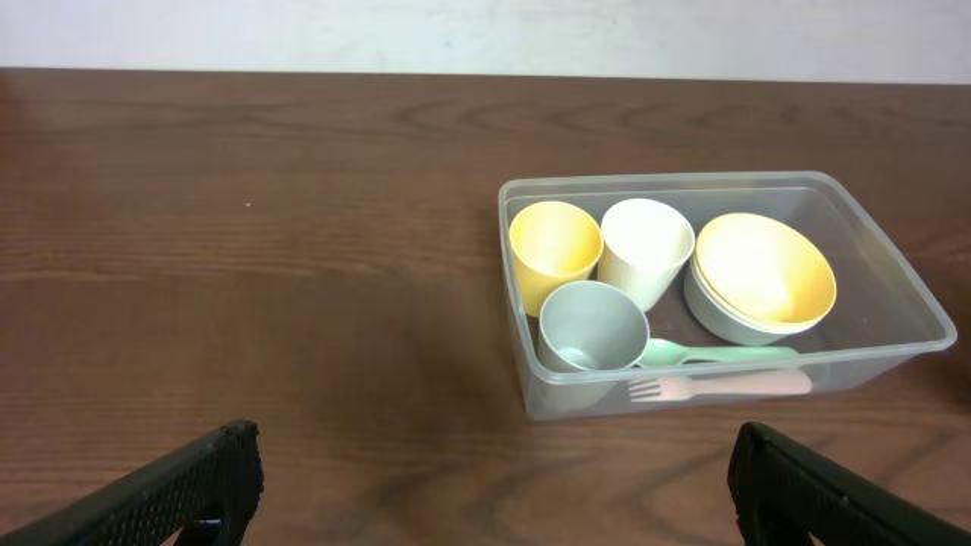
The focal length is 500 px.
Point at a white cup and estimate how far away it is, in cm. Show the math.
Location: (648, 234)
Opposite edges: (602, 220), (678, 274)
Size in pixels = √((678 − 602)² + (274 − 220)²) = 93 px
Physical size ≈ 7.4 cm
Depth = focal length × physical size ÷ size in pixels = 500 × 7.4 ÷ 93 = 39.8 cm
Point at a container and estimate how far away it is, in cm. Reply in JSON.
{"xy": [888, 325], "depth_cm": 38.4}
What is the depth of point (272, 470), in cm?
35.3
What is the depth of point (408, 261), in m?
0.479
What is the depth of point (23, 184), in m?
0.514
